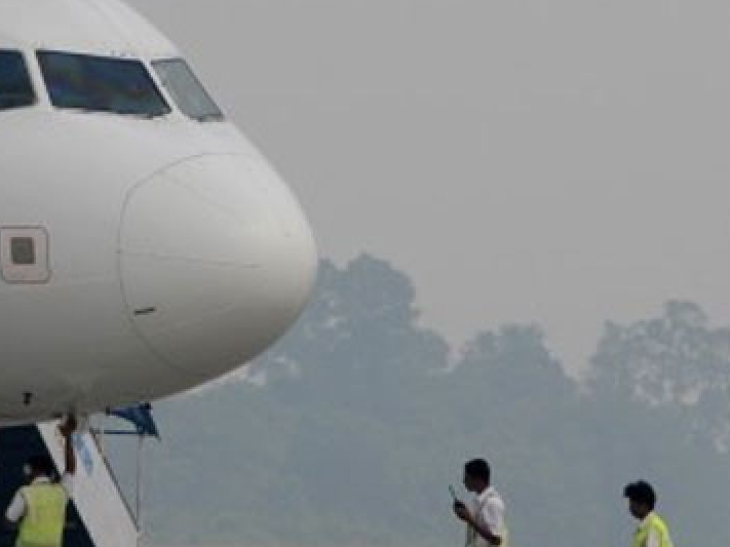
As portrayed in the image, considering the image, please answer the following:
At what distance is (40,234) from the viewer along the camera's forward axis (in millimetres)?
30552

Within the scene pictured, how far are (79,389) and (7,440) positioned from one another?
909 cm

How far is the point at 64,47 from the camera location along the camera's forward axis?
31648 mm

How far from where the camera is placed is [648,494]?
34.1m

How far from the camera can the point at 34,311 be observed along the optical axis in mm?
30795

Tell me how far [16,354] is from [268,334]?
2.09m

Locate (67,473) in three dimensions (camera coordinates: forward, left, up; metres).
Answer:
(33.25, 2.64, -1.78)

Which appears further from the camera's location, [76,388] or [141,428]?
[141,428]

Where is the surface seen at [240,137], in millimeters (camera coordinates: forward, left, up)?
(32100, 1064, 1169)

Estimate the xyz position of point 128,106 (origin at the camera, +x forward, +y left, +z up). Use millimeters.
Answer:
(31539, 1985, 1407)

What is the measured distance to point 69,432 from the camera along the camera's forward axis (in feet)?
106

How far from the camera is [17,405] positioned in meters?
31.8

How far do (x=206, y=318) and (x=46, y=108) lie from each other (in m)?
2.24

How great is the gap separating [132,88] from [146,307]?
2.11m

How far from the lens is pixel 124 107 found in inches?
1240

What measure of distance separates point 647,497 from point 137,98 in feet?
20.4

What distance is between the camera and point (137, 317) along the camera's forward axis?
30766 mm

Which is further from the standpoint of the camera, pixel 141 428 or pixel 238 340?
pixel 141 428

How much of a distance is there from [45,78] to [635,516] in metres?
6.89

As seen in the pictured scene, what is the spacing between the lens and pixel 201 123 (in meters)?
31.8
